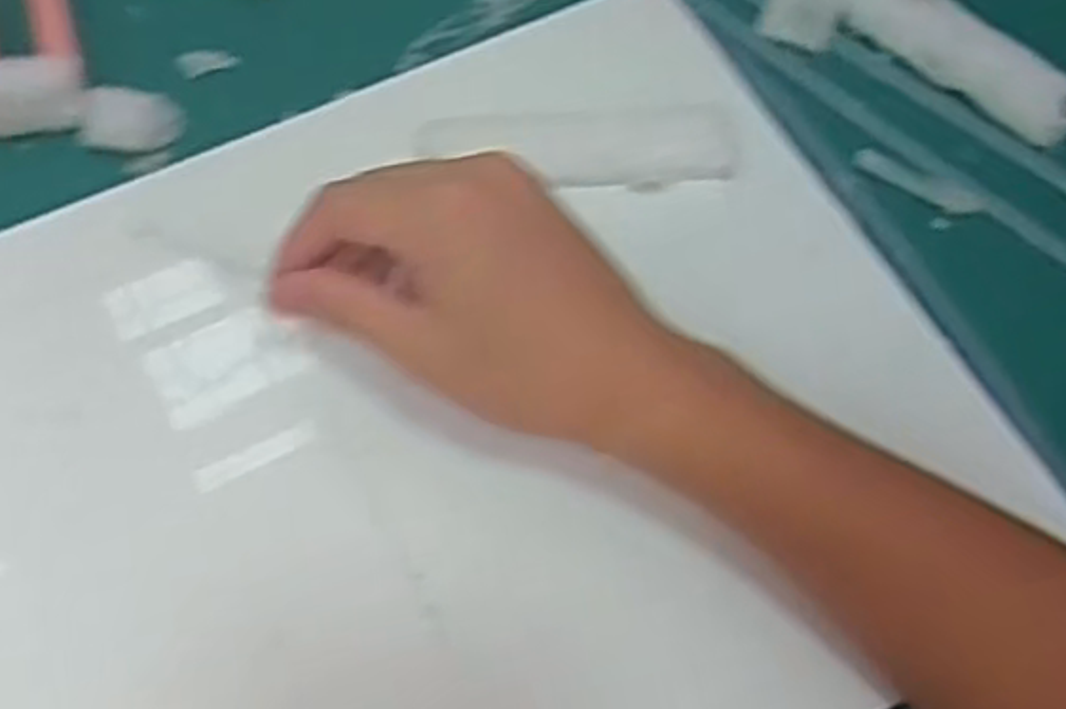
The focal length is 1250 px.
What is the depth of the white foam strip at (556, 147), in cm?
49.2
